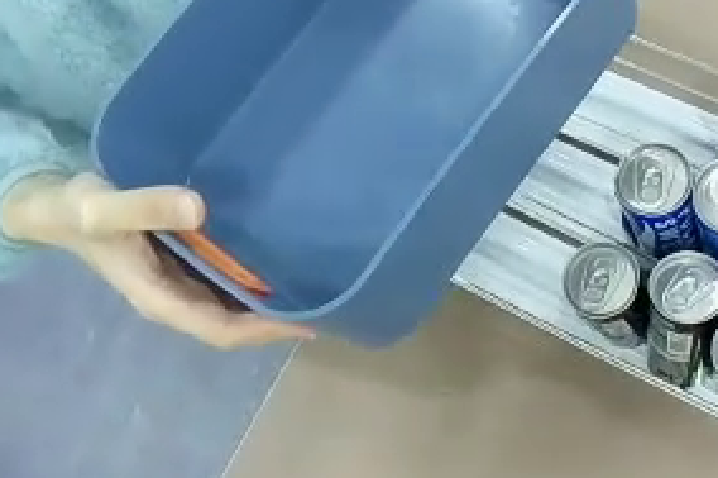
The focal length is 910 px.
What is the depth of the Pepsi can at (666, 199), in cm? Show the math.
Physical size: about 4.6 cm
Endpoints: (621, 203), (692, 198)
Apparent size = sqrt((692 - 621)^2 + (203 - 198)^2) = 71 px
Depth = focal length * physical size / apparent size = 910 * 4.6 / 71 = 59.0 cm
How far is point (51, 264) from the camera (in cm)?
202.4
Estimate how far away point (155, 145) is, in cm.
53.8
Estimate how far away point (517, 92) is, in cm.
44.3
